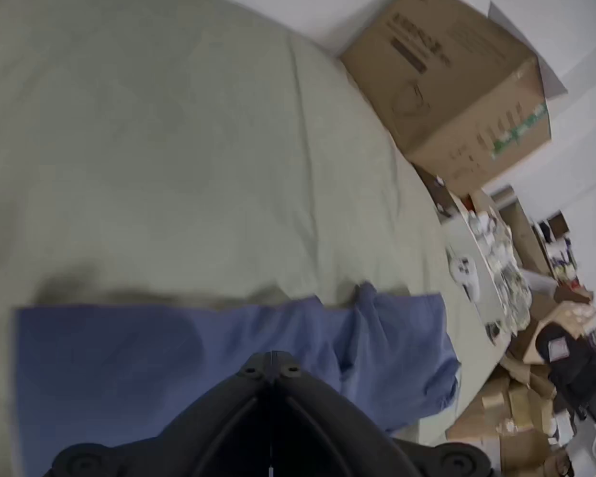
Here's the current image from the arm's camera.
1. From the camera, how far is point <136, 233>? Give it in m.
0.171
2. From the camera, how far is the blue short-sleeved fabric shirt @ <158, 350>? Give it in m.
0.138
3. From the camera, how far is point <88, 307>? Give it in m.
0.124
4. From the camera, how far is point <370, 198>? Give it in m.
0.423
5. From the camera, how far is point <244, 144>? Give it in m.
0.292
